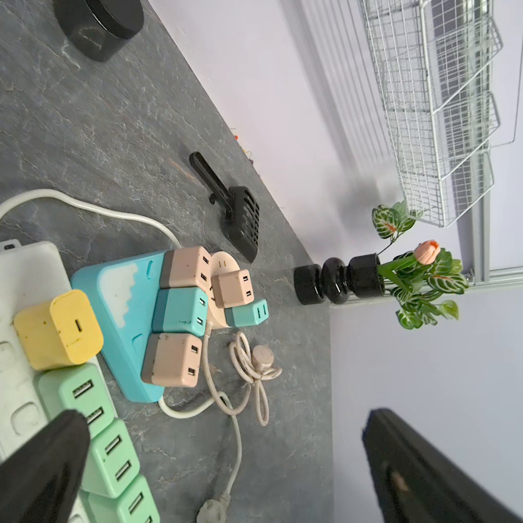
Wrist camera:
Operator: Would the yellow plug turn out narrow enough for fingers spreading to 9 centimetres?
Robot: yes
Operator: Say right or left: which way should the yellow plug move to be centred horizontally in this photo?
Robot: right
